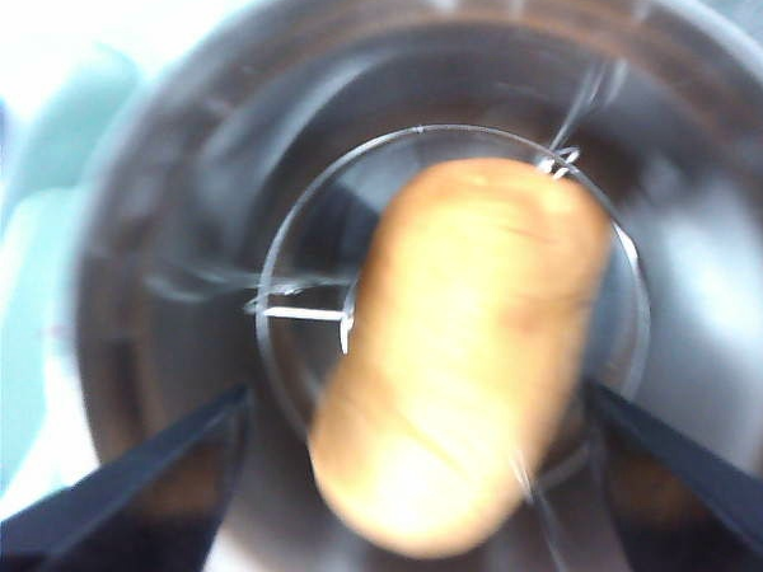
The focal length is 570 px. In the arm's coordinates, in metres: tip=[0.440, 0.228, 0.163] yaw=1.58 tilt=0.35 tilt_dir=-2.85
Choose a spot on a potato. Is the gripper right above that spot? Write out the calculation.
Potato: pixel (464, 351)
Where the gripper would land: (422, 402)
Error right in the image ≈ 0.009 m
Error up in the image ≈ 0.012 m
Image right, in the arm's axes = (cos(yaw), sin(yaw)) = (cos(1.58), sin(1.58)) = (-0.009, 1.000)
Image up, in the arm's axes = (-sin(yaw), cos(yaw)) = (-1.000, -0.009)
Move = error right × image right + error up × image up = 0.009 × (-0.009, 1.000) + 0.012 × (-1.000, -0.009) = (-0.012, 0.009) m
Goal = tip + move = (0.440, 0.228) + (-0.012, 0.009) = (0.428, 0.237) m
Distance to move = √((-0.012)² + 0.009²) = 0.015 m
Lined up (within 0.02 m)? 0.015 < 0.02, so yes
